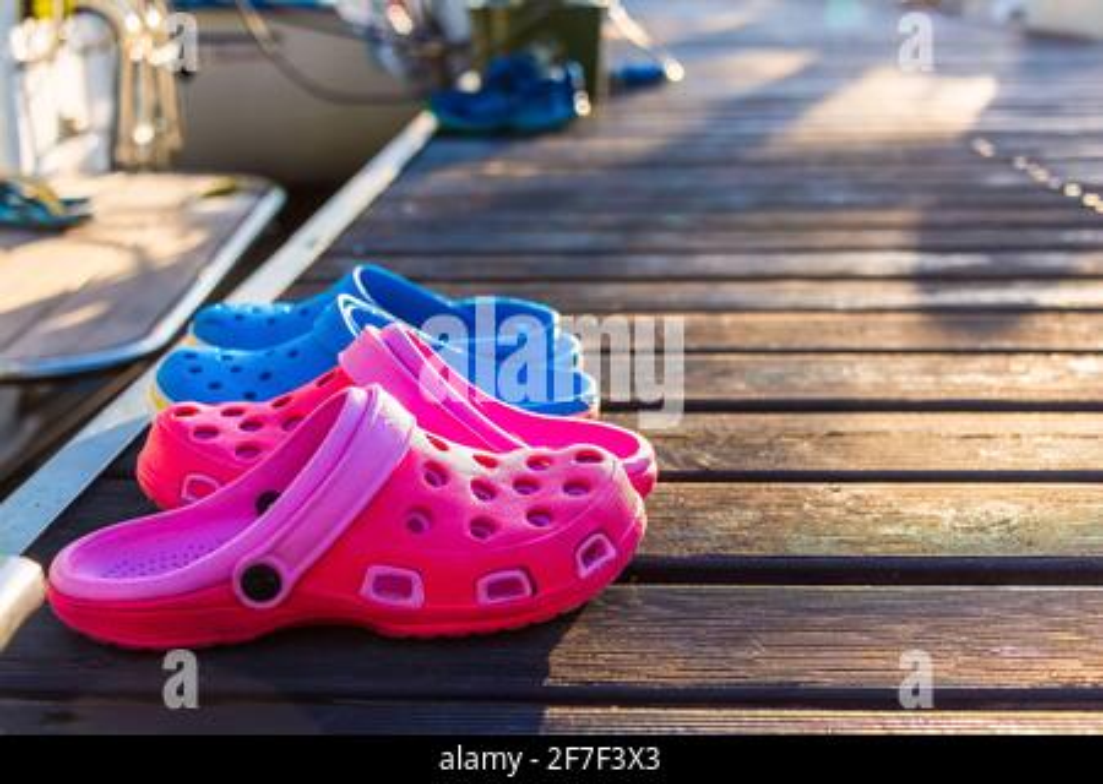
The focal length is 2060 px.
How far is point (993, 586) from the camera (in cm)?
97.8
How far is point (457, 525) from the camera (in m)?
0.920
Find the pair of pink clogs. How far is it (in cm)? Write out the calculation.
Position in the image: (363, 513)
Edge pixels: (55, 562), (653, 474)
Span in pixels = √((653 - 55)² + (562 - 474)²) = 604 px
True span ≈ 27.1 cm
Depth = focal length · true span / span in pixels = 2060 · 27.1 / 604 = 92.4 cm
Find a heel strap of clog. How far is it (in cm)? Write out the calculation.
Position in the image: (327, 496)
Edge pixels: (246, 603), (395, 403)
Span in pixels = √((395 - 246)² + (603 - 403)²) = 249 px
True span ≈ 10.8 cm
Depth = focal length · true span / span in pixels = 2060 · 10.8 / 249 = 89.3 cm
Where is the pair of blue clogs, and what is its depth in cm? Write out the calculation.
Position in the image: (381, 300)
Edge pixels: (170, 354), (577, 344)
Span in pixels = √((577 - 170)² + (354 - 344)²) = 407 px
True span ≈ 22.4 cm
Depth = focal length · true span / span in pixels = 2060 · 22.4 / 407 = 113.4 cm
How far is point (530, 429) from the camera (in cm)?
103.1
